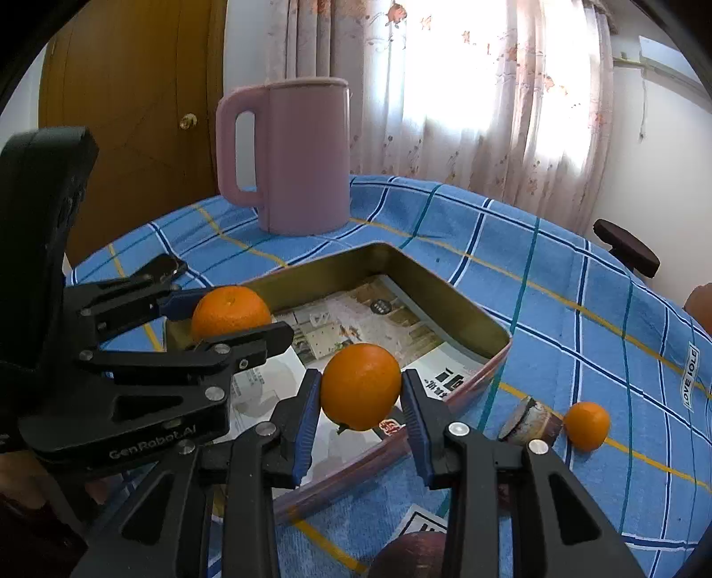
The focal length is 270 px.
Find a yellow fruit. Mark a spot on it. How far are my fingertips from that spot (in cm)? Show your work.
Where the fingertips would meet: pixel (361, 381), depth ≈ 12.9 cm
Yellow fruit: pixel (362, 378), depth ≈ 10.5 cm
Forward = object depth - fingertip depth = 10.5 - 12.9 = -2.4 cm
Right of the fingertips ≈ 0.0 cm
Down from the fingertips ≈ -0.8 cm
Straight-line distance = sqrt(forward^2 + right^2 + down^2) = sqrt((-2.4)^2 + 0.0^2 + (-0.8)^2) = 2.5 cm
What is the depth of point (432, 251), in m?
0.325
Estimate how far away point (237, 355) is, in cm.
10.9
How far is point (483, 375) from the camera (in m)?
0.143
